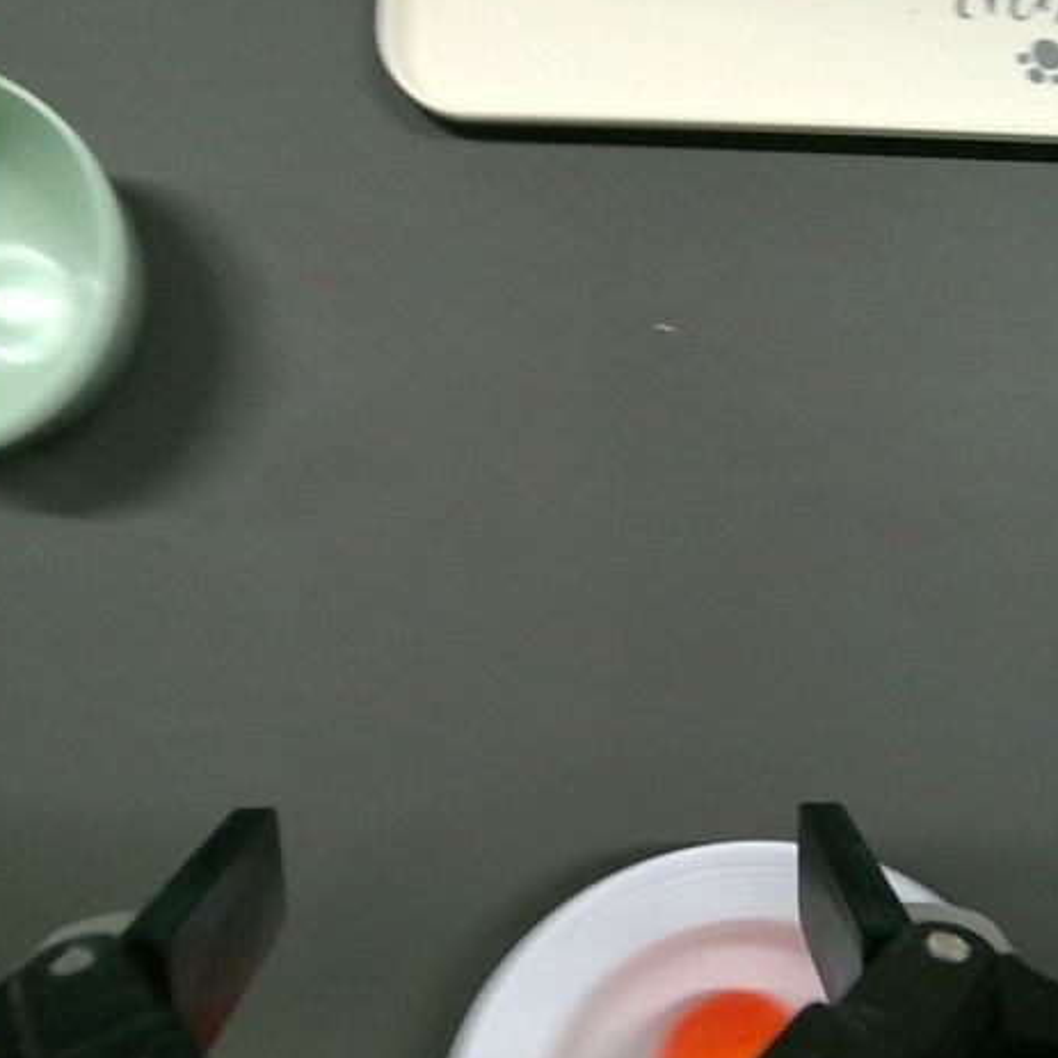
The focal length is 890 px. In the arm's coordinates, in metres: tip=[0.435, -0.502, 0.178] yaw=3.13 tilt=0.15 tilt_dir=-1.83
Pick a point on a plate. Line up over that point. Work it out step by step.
Plate: pixel (691, 924)
Where the gripper would land: (557, 715)
Gap right in the image: about 0.048 m
Gap up in the image: about -0.073 m
Image right, in the arm's axes = (cos(yaw), sin(yaw)) = (cos(3.13), sin(3.13)) = (-1.000, 0.012)
Image up, in the arm's axes = (-sin(yaw), cos(yaw)) = (-0.012, -1.000)
Move = gap right * image right + gap up * image up = 0.048 * (-1.000, 0.012) + (-0.073) * (-0.012, -1.000) = (-0.047, 0.074) m
Goal = tip + move = (0.435, -0.502) + (-0.047, 0.074) = (0.388, -0.428) m
Length of the move = sqrt((-0.047)^2 + 0.074^2) = 0.088 m
Lined up before moving (within 0.02 m)? 0.088 >= 0.02, so no
